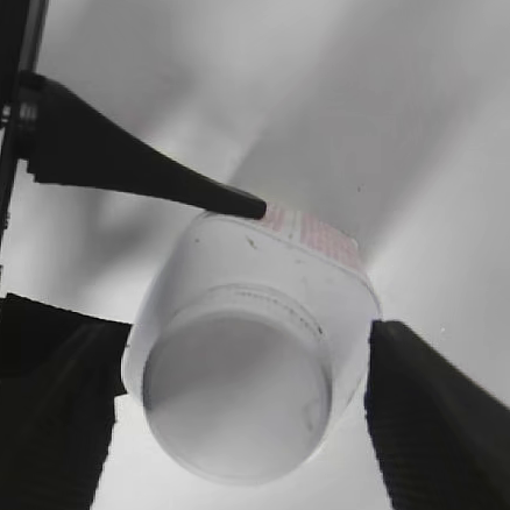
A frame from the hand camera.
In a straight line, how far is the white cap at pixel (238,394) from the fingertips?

approximately 0.6 cm

